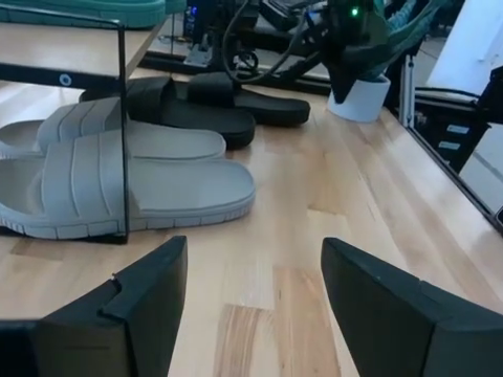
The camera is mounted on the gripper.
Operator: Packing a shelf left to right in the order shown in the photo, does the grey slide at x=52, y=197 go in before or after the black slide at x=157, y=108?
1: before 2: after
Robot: 1
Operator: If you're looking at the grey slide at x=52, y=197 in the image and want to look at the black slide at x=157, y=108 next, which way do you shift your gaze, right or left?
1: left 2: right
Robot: 2
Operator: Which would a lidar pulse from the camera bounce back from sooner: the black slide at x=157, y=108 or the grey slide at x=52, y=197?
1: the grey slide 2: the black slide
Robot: 1
